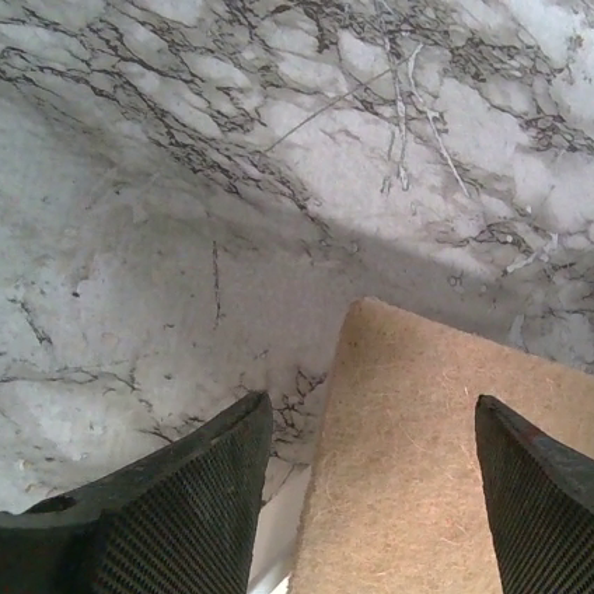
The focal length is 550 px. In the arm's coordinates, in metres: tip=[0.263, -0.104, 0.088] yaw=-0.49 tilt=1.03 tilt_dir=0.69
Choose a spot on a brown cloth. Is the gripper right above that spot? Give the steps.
Brown cloth: pixel (395, 559)
Where the gripper would land: (335, 401)
Gap right in the picture ≈ 0.021 m
Gap up in the picture ≈ -0.049 m
Picture right, in the arm's axes = (cos(yaw), sin(yaw)) = (cos(-0.49), sin(-0.49)) = (0.882, -0.471)
Picture up, in the arm's axes = (-sin(yaw), cos(yaw)) = (0.471, 0.882)
Move = gap right × picture right + gap up × picture up = 0.021 × (0.882, -0.471) + (-0.049) × (0.471, 0.882) = (-0.005, -0.053) m
Goal = tip + move = (0.263, -0.104) + (-0.005, -0.053) = (0.258, -0.157) m
Length of the move = √((-0.005)² + (-0.053)²) = 0.053 m
Lined up (within 0.02 m)? 0.053 ≥ 0.02, so no
